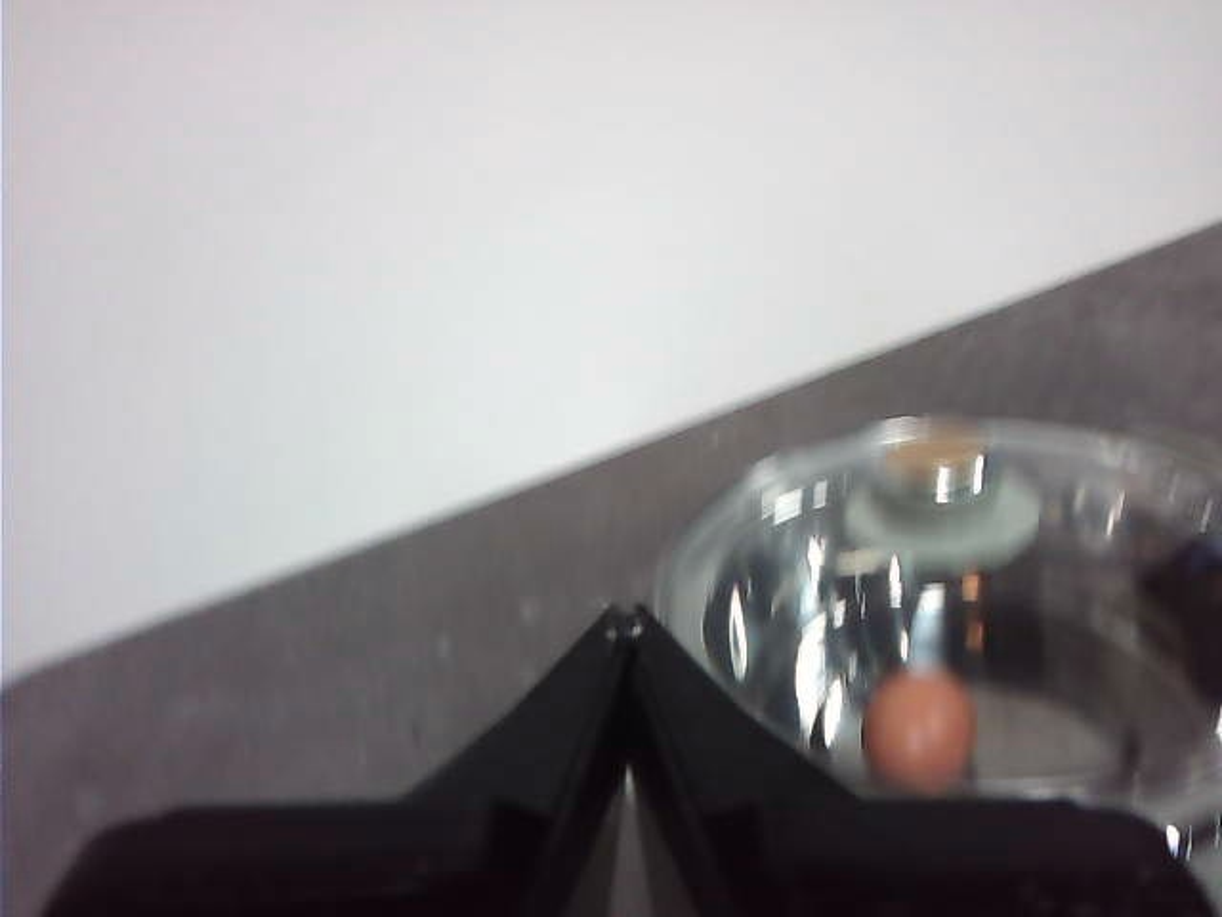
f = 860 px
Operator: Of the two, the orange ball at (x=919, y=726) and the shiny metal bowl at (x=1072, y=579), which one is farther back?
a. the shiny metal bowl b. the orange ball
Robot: a. the shiny metal bowl
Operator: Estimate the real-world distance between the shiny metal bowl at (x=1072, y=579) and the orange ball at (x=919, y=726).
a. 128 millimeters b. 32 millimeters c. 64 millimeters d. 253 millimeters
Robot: a. 128 millimeters
